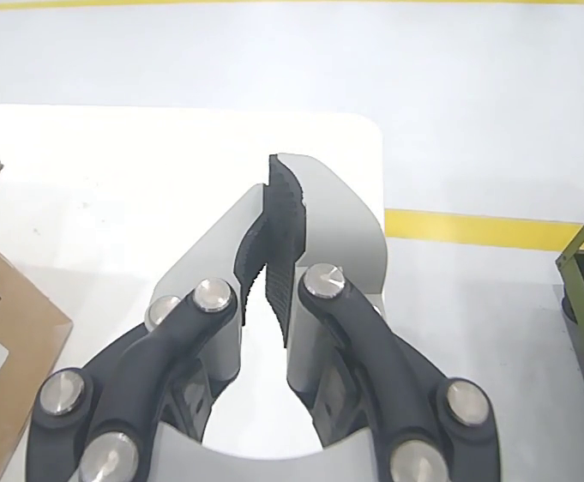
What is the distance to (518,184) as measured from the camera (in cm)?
110.4

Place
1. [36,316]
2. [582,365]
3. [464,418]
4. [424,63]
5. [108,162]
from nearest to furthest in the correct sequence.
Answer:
[464,418], [36,316], [108,162], [582,365], [424,63]

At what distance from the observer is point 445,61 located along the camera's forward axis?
4.594 feet

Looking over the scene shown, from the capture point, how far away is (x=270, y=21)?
157.1cm

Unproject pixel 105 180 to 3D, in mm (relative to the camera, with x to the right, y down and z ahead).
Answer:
(-198, -61, 414)

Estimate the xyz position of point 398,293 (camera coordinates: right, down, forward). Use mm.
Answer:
(237, 122, 974)

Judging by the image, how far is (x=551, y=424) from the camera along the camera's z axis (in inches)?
33.00

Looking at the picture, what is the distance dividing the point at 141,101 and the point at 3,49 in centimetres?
81.7

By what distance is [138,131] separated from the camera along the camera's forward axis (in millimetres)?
444

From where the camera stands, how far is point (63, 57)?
1512 millimetres

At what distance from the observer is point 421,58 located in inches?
55.55

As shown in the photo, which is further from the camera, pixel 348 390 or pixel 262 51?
pixel 262 51

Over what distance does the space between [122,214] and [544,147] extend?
3.981ft

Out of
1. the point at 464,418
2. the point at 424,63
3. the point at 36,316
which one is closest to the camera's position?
the point at 464,418

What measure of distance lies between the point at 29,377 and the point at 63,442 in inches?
11.79

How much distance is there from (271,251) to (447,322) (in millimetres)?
902

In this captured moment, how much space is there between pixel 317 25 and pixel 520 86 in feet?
2.567

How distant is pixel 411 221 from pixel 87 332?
0.872 meters

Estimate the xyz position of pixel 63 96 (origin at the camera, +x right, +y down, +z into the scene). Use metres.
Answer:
(-0.834, -0.514, 1.385)

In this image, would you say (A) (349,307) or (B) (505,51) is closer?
(A) (349,307)

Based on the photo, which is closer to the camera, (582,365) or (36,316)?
(36,316)

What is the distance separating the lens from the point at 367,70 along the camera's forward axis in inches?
54.76

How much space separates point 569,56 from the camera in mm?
1393
